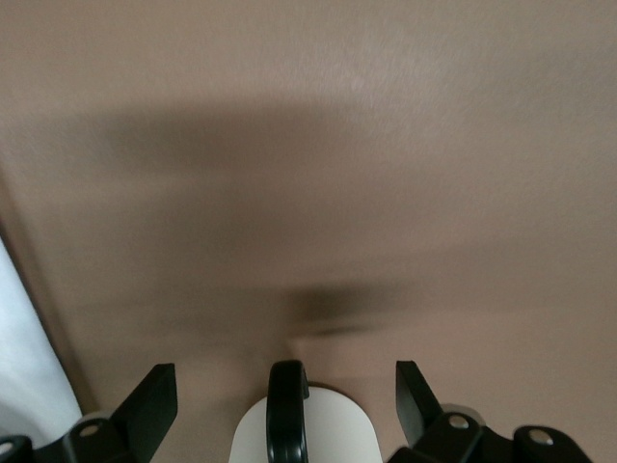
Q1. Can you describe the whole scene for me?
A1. A plain tan or brownish surface fills most of the view, with soft, blurry shadows across it. Black gripper parts with round metal fasteners reach in from the bottom edge, and a rounded white object with a curved black piece in front of it sits between them. A pale, bluish-white area shows at the left edge.

Q2. camera to the point at <327, 434> distance pls
A2. Depth: 18.9 cm.

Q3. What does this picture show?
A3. It shows a close view of a mostly bare tan surface with blurry shadows, with black gripper parts and a rounded white object at the bottom edge.

Q4. The point at <330, 435> or the point at <131, 444>: which one is nearer the camera?
A4. The point at <131, 444> is the nearer one.

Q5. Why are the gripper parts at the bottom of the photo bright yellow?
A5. They aren't yellow; the gripper parts at the bottom are black.

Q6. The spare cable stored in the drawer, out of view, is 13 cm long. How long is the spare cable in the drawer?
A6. The spare cable is 13 cm long.

